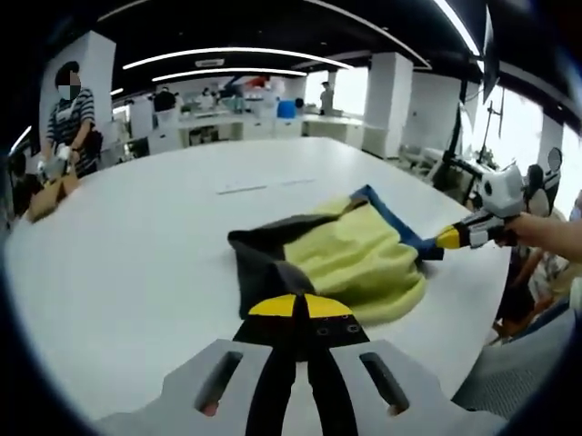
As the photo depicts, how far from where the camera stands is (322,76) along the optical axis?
17.355 ft

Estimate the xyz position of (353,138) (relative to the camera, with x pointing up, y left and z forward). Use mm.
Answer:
(1245, -893, 2931)

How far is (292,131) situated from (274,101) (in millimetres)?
489

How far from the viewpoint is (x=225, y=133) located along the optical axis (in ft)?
14.056

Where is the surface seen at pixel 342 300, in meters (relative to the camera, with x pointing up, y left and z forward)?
(-0.100, -0.050, 0.205)

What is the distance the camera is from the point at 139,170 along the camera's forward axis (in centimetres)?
58.8

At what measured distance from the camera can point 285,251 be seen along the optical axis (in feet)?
0.971

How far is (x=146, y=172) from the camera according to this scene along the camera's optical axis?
0.565 metres

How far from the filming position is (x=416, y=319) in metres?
0.194

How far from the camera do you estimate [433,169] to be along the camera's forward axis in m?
1.779

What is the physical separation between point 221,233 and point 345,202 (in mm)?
253

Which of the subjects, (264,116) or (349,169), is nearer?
(349,169)

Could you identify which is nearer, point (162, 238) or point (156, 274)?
point (156, 274)

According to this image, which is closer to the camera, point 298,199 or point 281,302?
point 281,302

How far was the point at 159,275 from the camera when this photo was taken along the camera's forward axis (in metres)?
0.221

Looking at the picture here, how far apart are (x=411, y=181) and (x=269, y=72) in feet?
22.732

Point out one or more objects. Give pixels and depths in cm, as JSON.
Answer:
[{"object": "white table", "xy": [136, 245], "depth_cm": 25.9}]

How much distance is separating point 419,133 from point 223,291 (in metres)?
5.216
